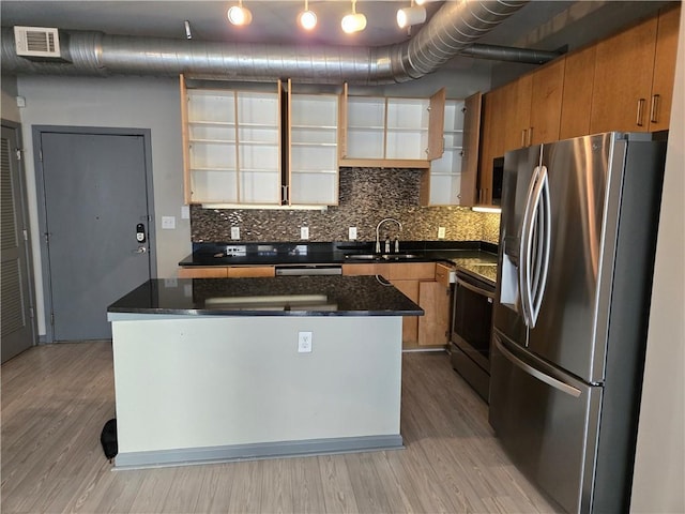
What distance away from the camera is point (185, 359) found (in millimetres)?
2264

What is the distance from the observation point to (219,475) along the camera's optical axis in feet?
7.32

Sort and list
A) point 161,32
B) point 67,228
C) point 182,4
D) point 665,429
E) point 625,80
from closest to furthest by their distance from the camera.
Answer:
point 665,429 < point 625,80 < point 182,4 < point 161,32 < point 67,228

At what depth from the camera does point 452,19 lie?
2494 millimetres

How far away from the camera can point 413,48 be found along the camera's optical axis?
124 inches

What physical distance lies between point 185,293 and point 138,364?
45 centimetres

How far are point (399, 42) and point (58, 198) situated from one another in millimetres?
3477

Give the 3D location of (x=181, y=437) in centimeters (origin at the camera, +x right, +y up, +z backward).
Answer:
(-88, -98, -232)

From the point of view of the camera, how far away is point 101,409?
2928 millimetres

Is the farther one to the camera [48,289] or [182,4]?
[48,289]

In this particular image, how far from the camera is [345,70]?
11.3 feet

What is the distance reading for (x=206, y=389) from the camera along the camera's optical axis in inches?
90.4

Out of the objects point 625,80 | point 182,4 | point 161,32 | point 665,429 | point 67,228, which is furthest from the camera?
point 67,228

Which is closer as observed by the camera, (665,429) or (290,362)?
(665,429)

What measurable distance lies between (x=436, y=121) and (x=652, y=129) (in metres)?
2.03

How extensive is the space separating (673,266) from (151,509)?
2465 millimetres

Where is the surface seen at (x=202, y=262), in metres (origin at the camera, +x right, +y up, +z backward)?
(-1.24, -0.05, -3.77)

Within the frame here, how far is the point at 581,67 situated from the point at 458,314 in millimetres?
1969

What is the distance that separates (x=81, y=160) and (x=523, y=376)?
4202 millimetres

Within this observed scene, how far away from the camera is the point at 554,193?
2.01m

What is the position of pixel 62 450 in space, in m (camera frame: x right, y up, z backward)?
(-1.62, -1.12, -2.46)

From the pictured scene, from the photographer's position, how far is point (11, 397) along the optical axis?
10.1 ft

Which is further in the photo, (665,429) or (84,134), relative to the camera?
(84,134)
